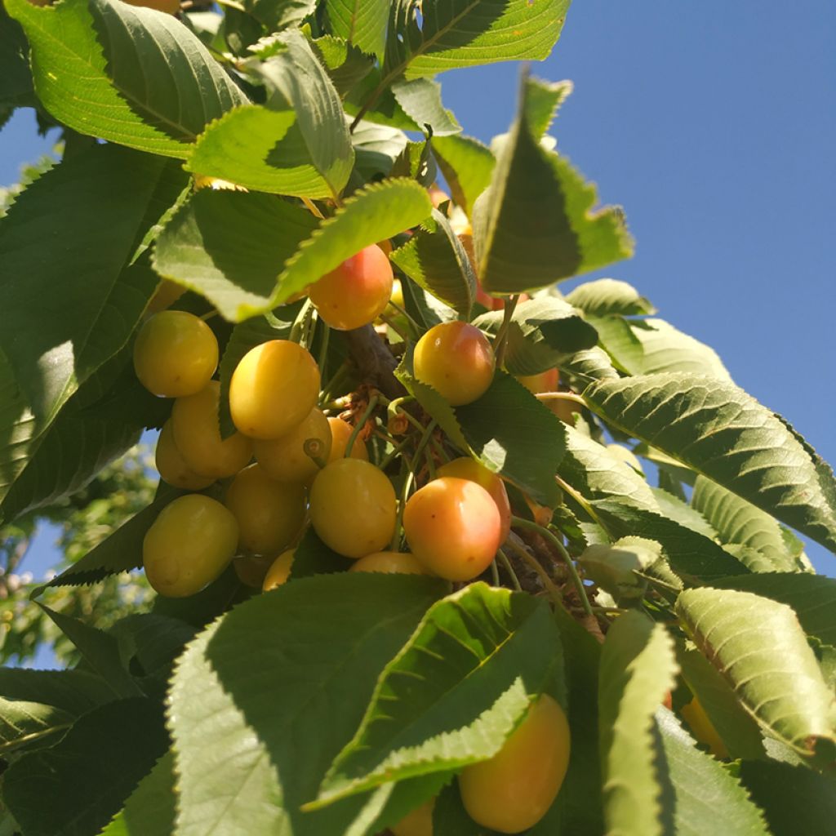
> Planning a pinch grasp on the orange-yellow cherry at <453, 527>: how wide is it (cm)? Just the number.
2.0
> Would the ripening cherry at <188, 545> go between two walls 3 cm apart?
Yep
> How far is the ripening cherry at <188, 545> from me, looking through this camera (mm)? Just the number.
257
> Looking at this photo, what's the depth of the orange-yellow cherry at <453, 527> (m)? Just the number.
0.231
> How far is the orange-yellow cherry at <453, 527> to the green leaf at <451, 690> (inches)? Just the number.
1.3
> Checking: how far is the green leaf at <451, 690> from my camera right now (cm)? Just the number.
20.9
